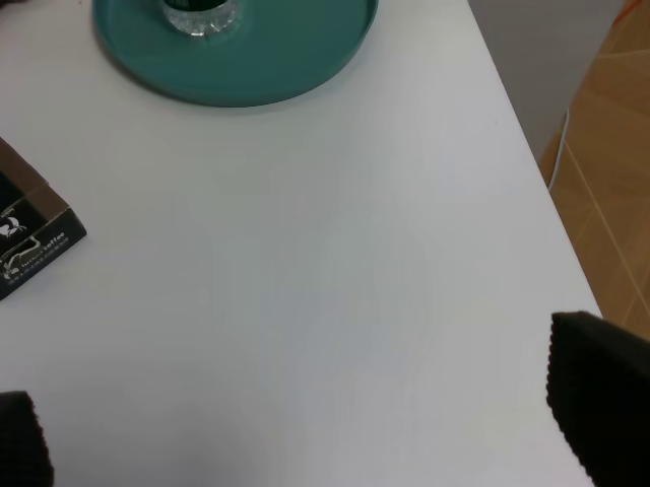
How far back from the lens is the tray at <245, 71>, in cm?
~40.7 cm.
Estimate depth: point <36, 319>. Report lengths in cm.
~32.1 cm.
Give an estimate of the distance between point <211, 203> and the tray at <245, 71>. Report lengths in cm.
~10.4 cm.
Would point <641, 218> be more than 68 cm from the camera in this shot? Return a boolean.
True
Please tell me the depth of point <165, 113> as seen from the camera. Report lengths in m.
~0.392 m.
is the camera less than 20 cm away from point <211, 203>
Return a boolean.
False
